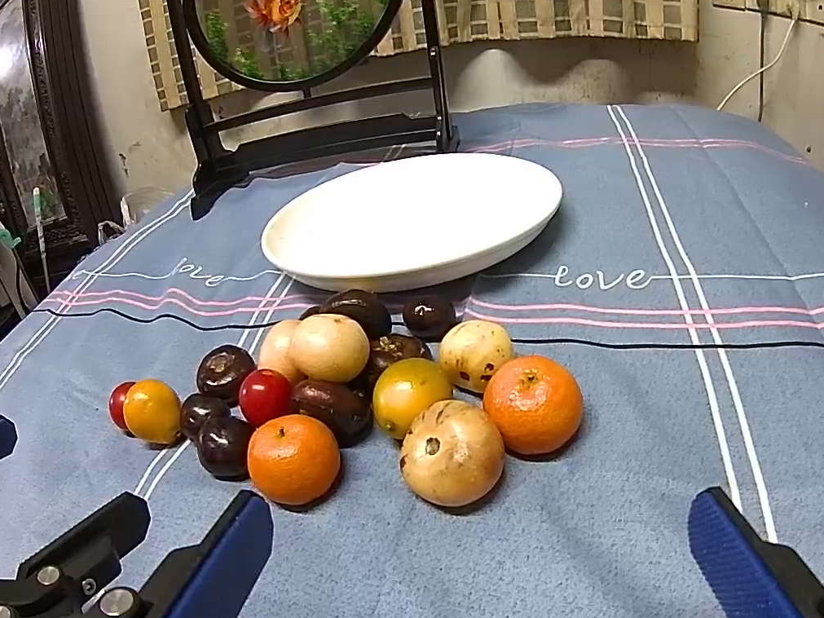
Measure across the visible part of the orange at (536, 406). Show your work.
Actual size ≈ 4.5 cm
Endpoints: (509, 361), (561, 447)
Size in the image = √((561 − 509)² + (447 − 361)²) = 100 px
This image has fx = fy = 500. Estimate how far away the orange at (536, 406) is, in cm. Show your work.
Depth = focal length × actual size / size in the image = 500 × 4.5 / 100 = 22.5 cm
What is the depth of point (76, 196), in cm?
116.2
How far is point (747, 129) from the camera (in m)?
0.554
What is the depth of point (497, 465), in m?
0.202
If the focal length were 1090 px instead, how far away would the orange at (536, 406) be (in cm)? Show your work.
Depth = focal length × actual size / size in the image = 1090 × 4.5 / 100 = 49.0 cm
